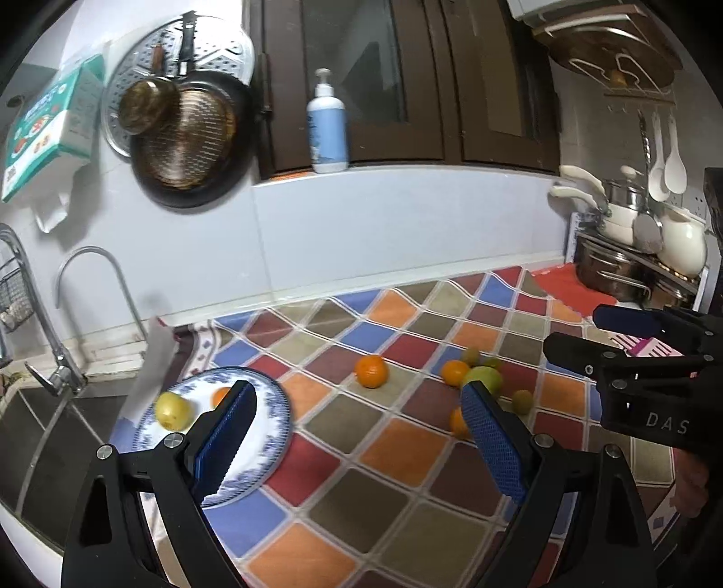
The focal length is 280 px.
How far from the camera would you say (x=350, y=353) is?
398mm

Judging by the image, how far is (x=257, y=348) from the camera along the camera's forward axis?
0.427 m

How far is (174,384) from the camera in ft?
1.144

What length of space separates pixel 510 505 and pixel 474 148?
0.617m

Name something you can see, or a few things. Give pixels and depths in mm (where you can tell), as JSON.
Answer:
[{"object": "apple", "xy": [485, 379]}, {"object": "plate", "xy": [271, 434], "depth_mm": 264}]

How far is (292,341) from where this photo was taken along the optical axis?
43.8 centimetres

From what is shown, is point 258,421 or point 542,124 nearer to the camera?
point 258,421

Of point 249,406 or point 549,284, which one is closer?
point 249,406

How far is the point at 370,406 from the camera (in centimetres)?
30.6

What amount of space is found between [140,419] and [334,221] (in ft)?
1.390

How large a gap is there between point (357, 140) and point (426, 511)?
550 mm

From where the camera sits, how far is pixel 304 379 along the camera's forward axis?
1.170 ft

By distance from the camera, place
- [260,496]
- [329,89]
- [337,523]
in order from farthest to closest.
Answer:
[329,89]
[260,496]
[337,523]

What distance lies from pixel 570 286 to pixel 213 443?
0.709 metres

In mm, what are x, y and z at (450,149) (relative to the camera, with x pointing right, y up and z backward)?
(190, 327, -483)

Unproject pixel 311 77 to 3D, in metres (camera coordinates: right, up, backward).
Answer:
(-0.086, 0.420, -0.374)

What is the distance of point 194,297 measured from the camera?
43.7 cm

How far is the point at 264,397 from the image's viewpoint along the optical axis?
316 millimetres
